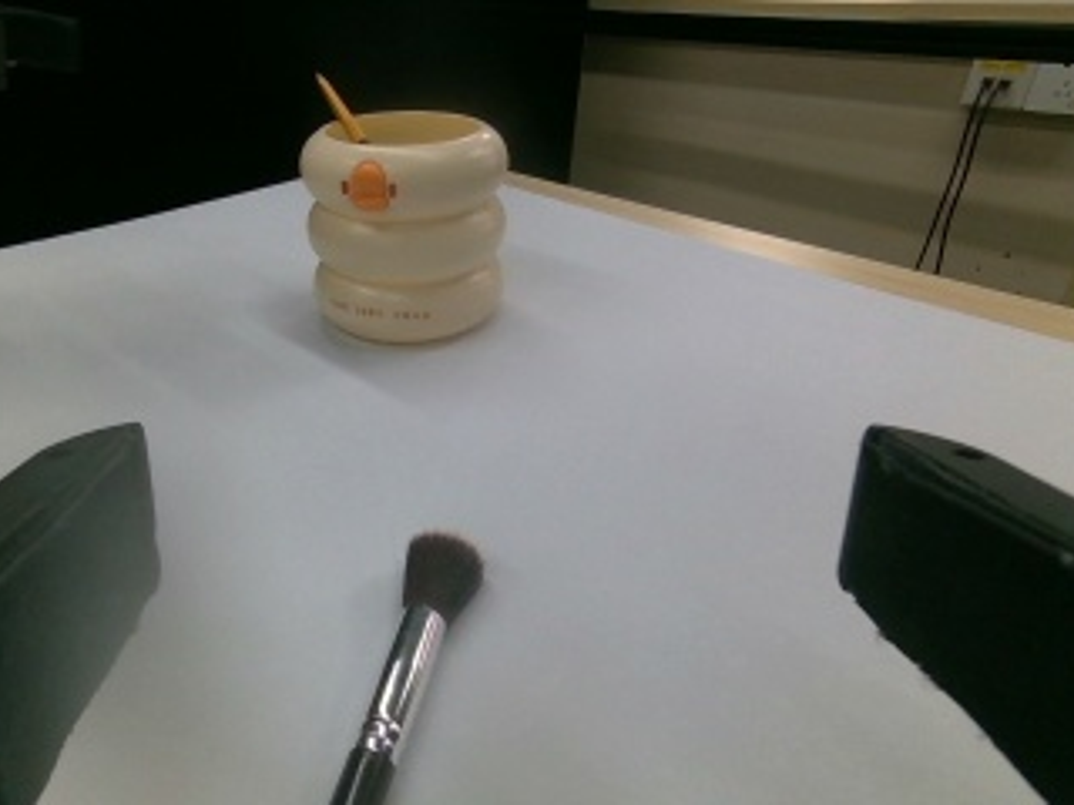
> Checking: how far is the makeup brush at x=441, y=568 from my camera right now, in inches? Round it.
9in.
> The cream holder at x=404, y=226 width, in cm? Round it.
10cm.
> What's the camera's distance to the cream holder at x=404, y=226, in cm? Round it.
34cm.
